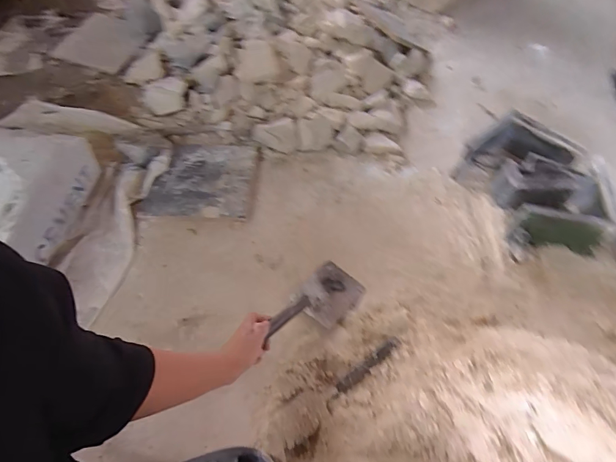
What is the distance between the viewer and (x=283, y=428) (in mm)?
667

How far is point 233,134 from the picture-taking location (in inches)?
41.43

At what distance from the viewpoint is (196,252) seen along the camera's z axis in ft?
2.84

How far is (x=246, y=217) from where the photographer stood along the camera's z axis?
915 mm

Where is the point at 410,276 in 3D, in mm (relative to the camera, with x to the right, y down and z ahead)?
(224, 98, 860)

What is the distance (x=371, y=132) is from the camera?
3.543 feet

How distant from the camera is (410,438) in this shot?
0.64 meters

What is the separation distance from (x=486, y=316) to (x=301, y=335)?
1.239 feet

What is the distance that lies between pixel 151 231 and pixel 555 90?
1217 mm

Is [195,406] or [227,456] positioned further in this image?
[195,406]

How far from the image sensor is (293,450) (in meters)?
0.66

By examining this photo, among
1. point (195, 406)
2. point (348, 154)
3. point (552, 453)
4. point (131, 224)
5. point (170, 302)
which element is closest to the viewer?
point (552, 453)

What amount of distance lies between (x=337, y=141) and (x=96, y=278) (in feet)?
2.19

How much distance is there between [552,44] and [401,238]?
117.0 centimetres

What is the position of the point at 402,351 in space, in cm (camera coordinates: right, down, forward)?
(17.3, 21.9, 73.1)

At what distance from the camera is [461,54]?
147.1 cm

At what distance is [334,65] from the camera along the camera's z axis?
1162mm

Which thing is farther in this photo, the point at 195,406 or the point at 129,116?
the point at 129,116

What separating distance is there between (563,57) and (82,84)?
1467 millimetres

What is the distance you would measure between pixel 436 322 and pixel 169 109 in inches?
33.74

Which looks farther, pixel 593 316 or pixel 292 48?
pixel 292 48

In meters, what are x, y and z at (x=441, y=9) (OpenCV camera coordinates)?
(0.548, -0.908, 1.593)

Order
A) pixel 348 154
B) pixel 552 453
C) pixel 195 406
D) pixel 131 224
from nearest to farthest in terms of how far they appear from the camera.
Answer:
pixel 552 453 < pixel 195 406 < pixel 131 224 < pixel 348 154
